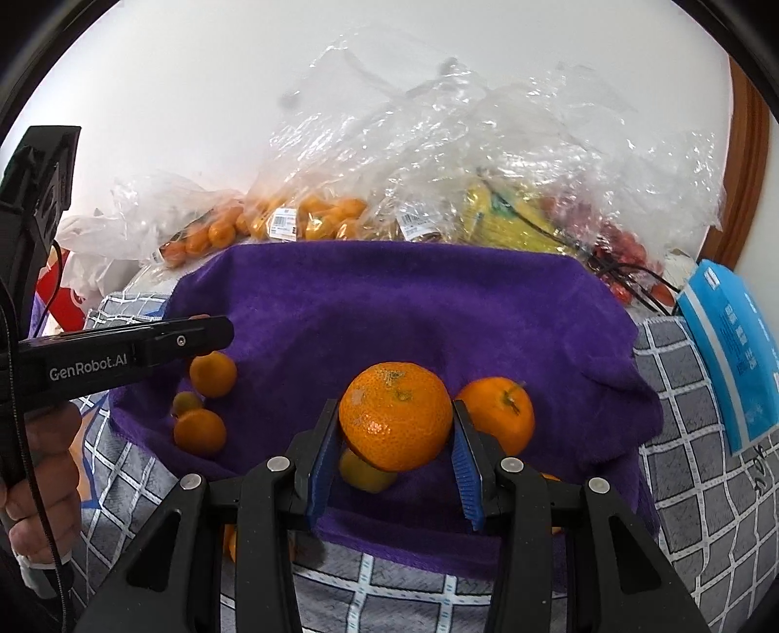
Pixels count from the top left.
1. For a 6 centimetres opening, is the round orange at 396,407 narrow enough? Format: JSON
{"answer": true}
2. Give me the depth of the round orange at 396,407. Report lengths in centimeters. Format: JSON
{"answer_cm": 9.5}
